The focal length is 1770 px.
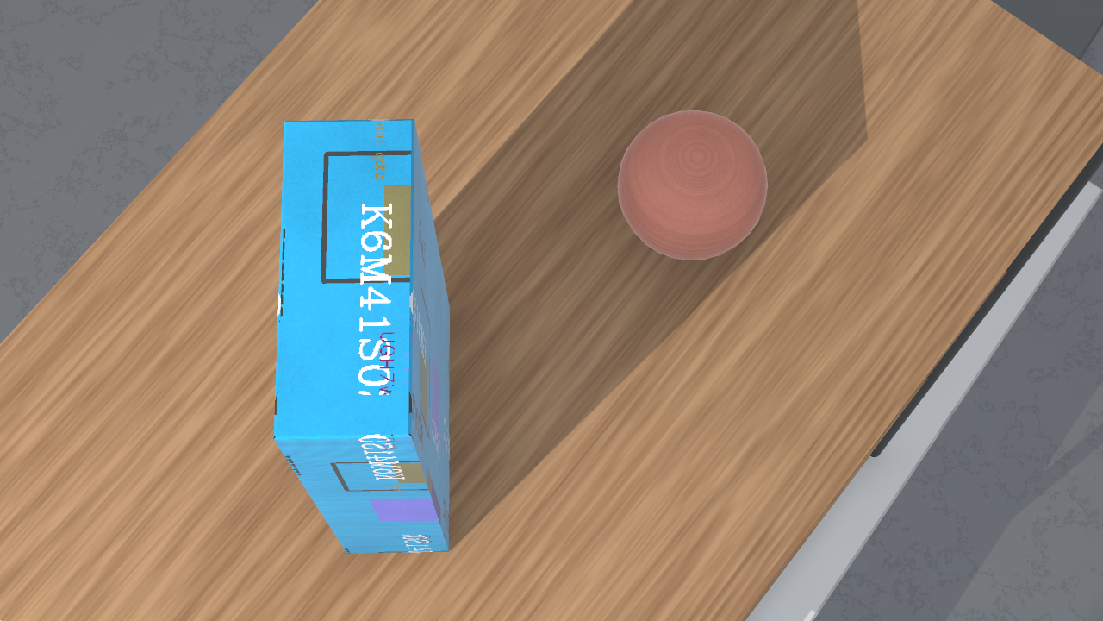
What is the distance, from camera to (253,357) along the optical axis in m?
0.68

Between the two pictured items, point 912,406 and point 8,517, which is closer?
point 8,517

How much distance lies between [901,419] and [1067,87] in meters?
0.51

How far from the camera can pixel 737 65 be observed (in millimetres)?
720

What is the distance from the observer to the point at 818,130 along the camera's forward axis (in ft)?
2.33

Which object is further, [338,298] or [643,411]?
[643,411]

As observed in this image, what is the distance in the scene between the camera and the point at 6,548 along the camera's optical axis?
66.1 cm

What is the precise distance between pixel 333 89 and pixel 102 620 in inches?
8.93

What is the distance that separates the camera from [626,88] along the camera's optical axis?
0.72 metres

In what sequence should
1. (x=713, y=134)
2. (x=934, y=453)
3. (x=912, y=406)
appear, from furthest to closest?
1. (x=934, y=453)
2. (x=912, y=406)
3. (x=713, y=134)

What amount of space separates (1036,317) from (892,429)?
103.0 centimetres

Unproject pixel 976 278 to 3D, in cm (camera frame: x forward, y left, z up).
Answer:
(69.2, -16.6, 1.3)

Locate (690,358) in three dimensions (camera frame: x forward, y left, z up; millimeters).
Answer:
(682, -54, -18)

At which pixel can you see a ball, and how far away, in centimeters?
[692, 185], 64.5 centimeters

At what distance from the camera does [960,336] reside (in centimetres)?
101.5

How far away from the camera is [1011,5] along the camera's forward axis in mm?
2047

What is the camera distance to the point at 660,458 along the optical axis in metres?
0.67

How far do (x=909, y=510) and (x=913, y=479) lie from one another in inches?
1.51
